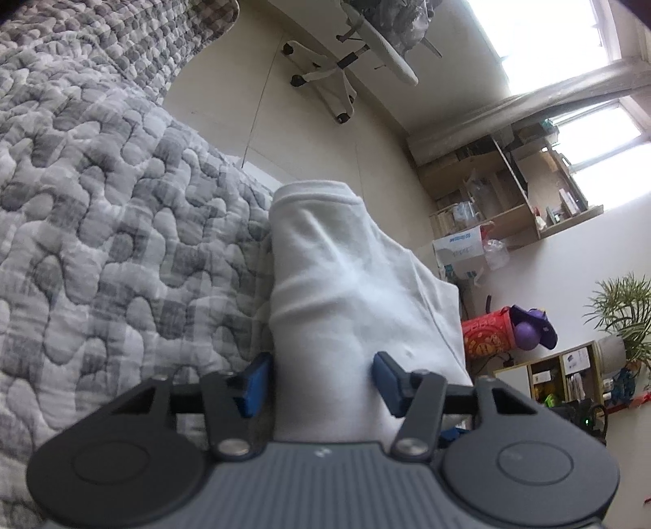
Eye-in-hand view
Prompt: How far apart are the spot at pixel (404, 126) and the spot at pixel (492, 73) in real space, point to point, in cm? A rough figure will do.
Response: About 89 cm, straight-line.

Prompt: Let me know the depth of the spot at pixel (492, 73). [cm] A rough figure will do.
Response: The depth is 160 cm.

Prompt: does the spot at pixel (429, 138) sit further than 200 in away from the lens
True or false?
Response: False.

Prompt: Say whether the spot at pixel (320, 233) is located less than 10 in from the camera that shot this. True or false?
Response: True.

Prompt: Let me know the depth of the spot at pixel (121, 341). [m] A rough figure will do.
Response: It's roughly 0.10 m from the lens.

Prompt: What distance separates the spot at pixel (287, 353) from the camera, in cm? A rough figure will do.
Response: Estimated at 14 cm.

